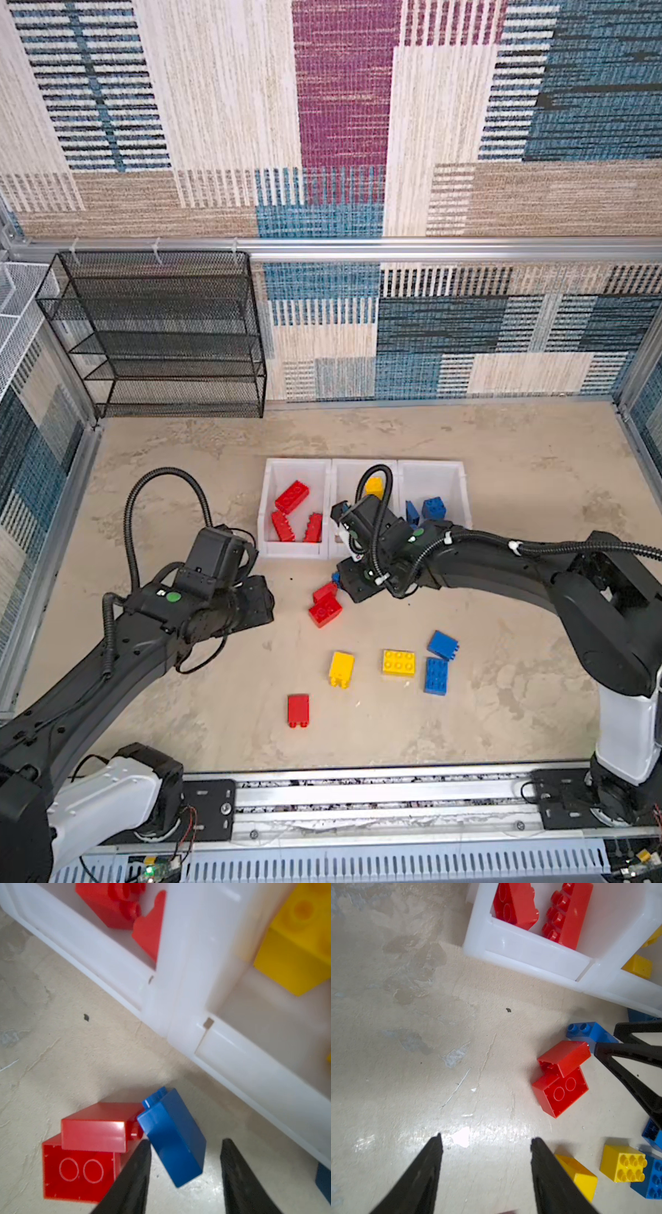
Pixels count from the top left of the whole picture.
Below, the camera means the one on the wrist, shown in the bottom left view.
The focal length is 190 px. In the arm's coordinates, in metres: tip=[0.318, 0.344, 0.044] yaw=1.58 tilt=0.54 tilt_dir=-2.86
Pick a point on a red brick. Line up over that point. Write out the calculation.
Red brick: at (97, 1127)
Spot straight below the gripper: (185, 1152)
Gap right in the picture ≈ -0.049 m
Gap up in the picture ≈ 0.009 m
Picture right, in the arm's axes = (cos(yaw), sin(yaw)) = (cos(1.58), sin(1.58)) = (-0.009, 1.000)
Picture up, in the arm's axes = (-sin(yaw), cos(yaw)) = (-1.000, -0.009)
Move = gap right × picture right + gap up × picture up = -0.049 × (-0.009, 1.000) + 0.009 × (-1.000, -0.009) = (-0.009, -0.049) m
New position = tip + move = (0.318, 0.344) + (-0.009, -0.049) = (0.309, 0.295) m
Distance to move = √((-0.009)² + (-0.049)²) = 0.050 m
Lined up before moving (within 0.02 m)? 0.050 ≥ 0.02, so no
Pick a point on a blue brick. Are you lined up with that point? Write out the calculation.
Blue brick: at (174, 1141)
Spot straight below the gripper: (185, 1152)
Gap right in the picture ≈ -0.005 m
Gap up in the picture ≈ 0.006 m
Picture right, in the arm's axes = (cos(yaw), sin(yaw)) = (cos(1.58), sin(1.58)) = (-0.009, 1.000)
Picture up, in the arm's axes = (-sin(yaw), cos(yaw)) = (-1.000, -0.009)
Move = gap right × picture right + gap up × picture up = -0.005 × (-0.009, 1.000) + 0.006 × (-1.000, -0.009) = (-0.006, -0.005) m
New position = tip + move = (0.318, 0.344) + (-0.006, -0.005) = (0.312, 0.339) m
Distance to move = √((-0.006)² + (-0.005)²) = 0.008 m
Lined up (within 0.02 m)? 0.008 < 0.02, so yes
